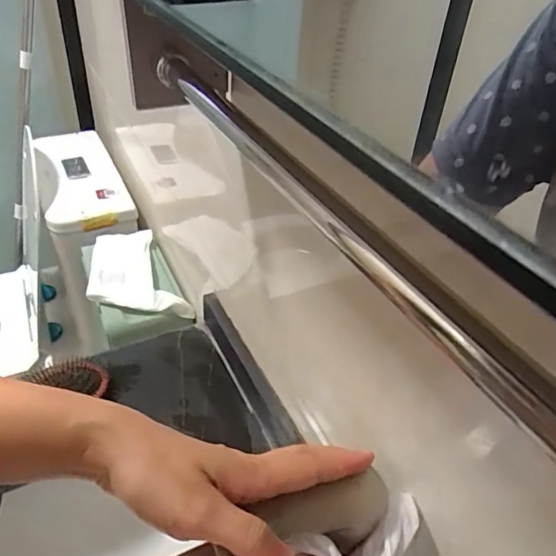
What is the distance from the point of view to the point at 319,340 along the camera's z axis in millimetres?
449

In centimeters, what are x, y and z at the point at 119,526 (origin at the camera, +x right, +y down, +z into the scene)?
(-17.4, 27.4, 54.9)

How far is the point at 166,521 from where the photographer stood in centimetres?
25.7

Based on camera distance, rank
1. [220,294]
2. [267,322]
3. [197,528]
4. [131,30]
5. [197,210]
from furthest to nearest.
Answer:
1. [197,210]
2. [220,294]
3. [267,322]
4. [131,30]
5. [197,528]

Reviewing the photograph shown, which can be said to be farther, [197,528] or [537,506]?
[537,506]

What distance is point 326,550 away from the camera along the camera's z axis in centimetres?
29.0

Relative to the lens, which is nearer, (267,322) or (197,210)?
(267,322)

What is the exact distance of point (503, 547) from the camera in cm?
33.0

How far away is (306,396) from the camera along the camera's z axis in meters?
0.47

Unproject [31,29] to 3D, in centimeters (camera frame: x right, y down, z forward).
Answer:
(-63.5, -64.0, 125.9)

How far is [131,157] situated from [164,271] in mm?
437

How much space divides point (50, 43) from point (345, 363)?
4.275ft

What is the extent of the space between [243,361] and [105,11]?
960 mm

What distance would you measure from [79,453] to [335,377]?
21.7 centimetres

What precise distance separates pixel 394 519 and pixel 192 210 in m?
0.76

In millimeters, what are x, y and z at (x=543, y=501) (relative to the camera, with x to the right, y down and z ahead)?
(168, 142, 322)

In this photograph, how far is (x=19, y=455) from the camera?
0.889 ft

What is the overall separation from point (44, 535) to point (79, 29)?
3.714 ft

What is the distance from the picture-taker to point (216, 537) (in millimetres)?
258

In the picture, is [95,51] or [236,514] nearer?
[236,514]

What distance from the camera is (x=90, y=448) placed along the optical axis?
0.892 ft

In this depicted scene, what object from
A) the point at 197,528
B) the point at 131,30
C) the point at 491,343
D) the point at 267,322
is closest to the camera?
the point at 491,343

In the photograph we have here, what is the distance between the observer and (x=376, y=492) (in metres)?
0.32
